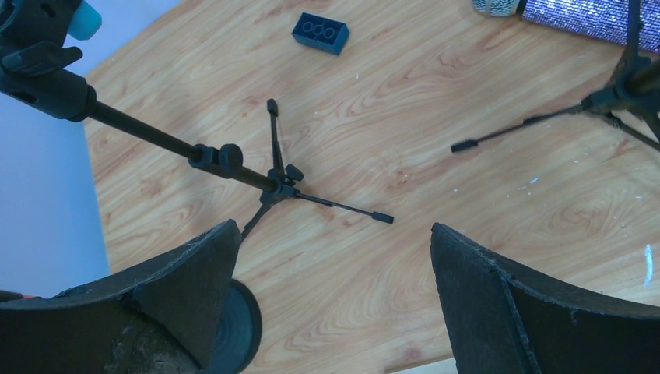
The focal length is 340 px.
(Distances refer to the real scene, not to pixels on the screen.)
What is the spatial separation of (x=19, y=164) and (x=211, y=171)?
409mm

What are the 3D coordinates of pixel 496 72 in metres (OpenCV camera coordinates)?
(0.164, -0.120, 0.343)

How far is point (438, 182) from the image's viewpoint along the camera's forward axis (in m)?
0.340

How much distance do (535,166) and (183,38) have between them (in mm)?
509

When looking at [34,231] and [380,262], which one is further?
[34,231]

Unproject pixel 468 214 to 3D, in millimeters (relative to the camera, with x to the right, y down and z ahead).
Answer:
(128, 24, 325)

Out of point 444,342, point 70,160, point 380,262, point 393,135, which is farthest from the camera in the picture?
point 70,160

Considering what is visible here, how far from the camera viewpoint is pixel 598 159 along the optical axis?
29.7 cm

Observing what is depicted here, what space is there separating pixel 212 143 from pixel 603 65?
441 mm

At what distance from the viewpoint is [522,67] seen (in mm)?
335

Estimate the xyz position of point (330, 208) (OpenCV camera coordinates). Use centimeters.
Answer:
(-0.6, 2.0, 37.4)

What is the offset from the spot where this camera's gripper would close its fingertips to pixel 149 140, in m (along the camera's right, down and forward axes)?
(-0.116, -0.048, 0.060)

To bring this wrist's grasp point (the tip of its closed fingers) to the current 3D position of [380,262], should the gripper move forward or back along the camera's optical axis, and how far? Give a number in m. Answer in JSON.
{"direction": "forward", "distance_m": 0.195}

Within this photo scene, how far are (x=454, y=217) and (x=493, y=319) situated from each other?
249 mm

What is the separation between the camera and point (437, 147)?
1.141 feet

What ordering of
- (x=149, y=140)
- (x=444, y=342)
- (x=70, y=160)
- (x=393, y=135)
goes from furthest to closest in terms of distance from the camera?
(x=70, y=160) → (x=393, y=135) → (x=444, y=342) → (x=149, y=140)

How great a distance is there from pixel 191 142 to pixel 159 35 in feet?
0.684

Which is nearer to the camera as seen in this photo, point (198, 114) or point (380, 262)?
point (380, 262)

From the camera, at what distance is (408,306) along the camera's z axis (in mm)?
326

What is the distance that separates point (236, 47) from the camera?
470 millimetres

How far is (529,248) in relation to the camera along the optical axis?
302 millimetres

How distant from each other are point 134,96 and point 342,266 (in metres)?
0.428

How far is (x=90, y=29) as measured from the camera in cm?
18.3

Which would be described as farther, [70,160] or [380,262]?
[70,160]

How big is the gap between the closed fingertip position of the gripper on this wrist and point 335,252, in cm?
21.8

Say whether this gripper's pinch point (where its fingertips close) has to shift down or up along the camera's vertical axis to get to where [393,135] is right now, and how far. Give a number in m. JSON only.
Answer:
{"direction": "up", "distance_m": 0.077}

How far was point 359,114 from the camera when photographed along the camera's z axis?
38.5 centimetres
